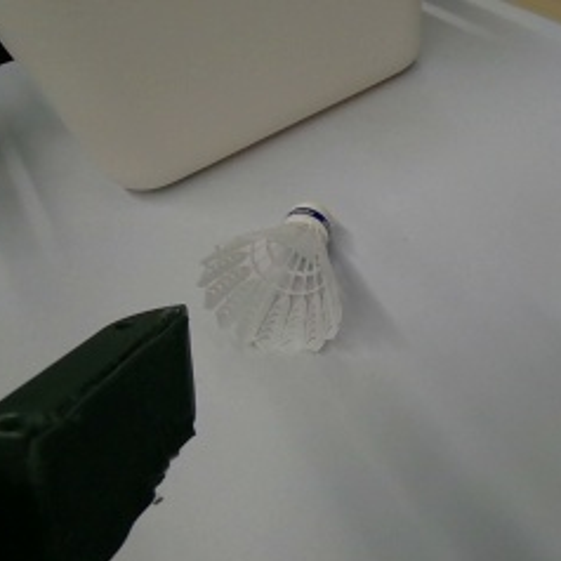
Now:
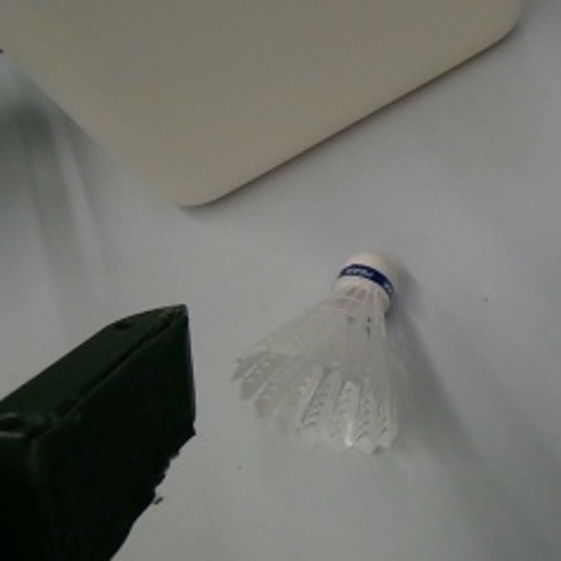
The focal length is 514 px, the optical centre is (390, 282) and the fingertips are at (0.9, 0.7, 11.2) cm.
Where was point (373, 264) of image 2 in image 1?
[313, 207]
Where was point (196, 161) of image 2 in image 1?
[156, 142]
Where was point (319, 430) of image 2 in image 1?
[272, 342]
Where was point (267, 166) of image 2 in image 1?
[217, 155]
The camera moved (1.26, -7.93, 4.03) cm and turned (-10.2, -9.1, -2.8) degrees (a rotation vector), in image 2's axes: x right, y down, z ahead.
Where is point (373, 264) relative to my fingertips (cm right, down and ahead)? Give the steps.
Match in image 1: (313, 207)
Lens distortion: small
Corrected for the turn = (313, 207) rotated by (10.2, 9.1, 2.8) degrees = (400, 109)
Disparity in y = 109 - 264 = -155 px
Pixels from centre = 109 - 282 = -173 px
Depth = (focal length * move down - pixels from centre * move ahead) / disparity = (514 * (-7.93) - (-173) * 4.03) / (-155) = (-4076.02 - (-697.19)) / (-155) = -3378.83 / (-155) = 21.8 cm
Right of the camera = (x - centre x) * depth / focal length = (373 - 390) * 21.8 / 514 = -0.7 cm
Down from the camera = (y - centre y) * depth / focal length = (264 - 282) * 21.8 / 514 = -0.8 cm
From the fingertips = (right, down, depth) - fingertips = (-0.7, -0.8, 21.8) - (0.9, 0.7, 11.2) = (-1.6, -1.5, 10.6) cm
Between the fingers? no
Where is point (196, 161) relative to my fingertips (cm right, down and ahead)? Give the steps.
Match in image 1: (156, 142)
Lens distortion: small
Corrected for the turn = (156, 142) rotated by (10.2, 9.1, 2.8) degrees = (246, 39)
Disparity in y = 39 - 161 = -122 px
Pixels from centre = 39 - 282 = -243 px
Depth = (focal length * move down - pixels from centre * move ahead) / disparity = (514 * (-7.93) - (-243) * 4.03) / (-122) = (-4076.02 - (-979.29)) / (-122) = -3096.73 / (-122) = 25.4 cm
Right of the camera = (x - centre x) * depth / focal length = (196 - 390) * 25.4 / 514 = -9.6 cm
Down from the camera = (y - centre y) * depth / focal length = (161 - 282) * 25.4 / 514 = -6.0 cm
From the fingertips = (right, down, depth) - fingertips = (-9.6, -6.0, 25.4) - (0.9, 0.7, 11.2) = (-10.5, -6.7, 14.2) cm
Between the fingers? no
